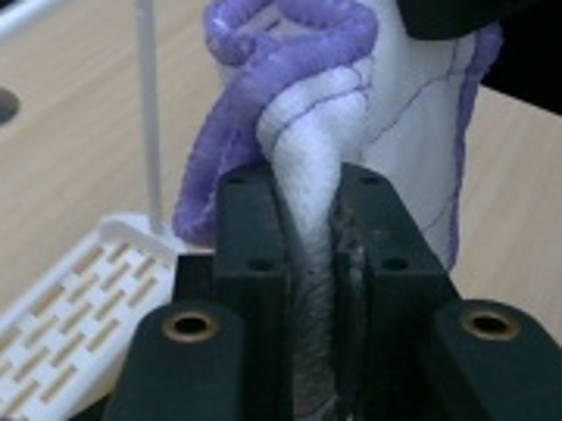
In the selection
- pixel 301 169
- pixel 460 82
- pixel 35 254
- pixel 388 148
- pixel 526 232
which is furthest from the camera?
pixel 526 232

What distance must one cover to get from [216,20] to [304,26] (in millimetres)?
20

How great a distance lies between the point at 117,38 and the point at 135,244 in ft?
0.75

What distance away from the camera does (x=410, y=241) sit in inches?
3.26

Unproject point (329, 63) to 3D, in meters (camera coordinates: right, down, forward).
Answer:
(0.008, -0.024, 0.110)

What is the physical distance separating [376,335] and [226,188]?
0.111 ft

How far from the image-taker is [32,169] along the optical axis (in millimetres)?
422

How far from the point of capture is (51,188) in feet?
1.35

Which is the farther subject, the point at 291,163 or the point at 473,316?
the point at 291,163

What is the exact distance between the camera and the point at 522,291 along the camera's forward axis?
400 mm

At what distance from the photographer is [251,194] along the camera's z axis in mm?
97

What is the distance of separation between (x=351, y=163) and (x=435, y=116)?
6.3cm

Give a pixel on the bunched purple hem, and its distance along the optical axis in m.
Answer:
(285,54), 0.107 m

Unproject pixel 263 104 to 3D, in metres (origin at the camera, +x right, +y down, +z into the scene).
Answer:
(-0.003, -0.017, 0.105)

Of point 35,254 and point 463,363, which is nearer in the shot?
point 463,363

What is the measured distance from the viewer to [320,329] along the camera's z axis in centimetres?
9.1

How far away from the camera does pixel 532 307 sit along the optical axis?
393mm

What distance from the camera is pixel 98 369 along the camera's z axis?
1.017ft
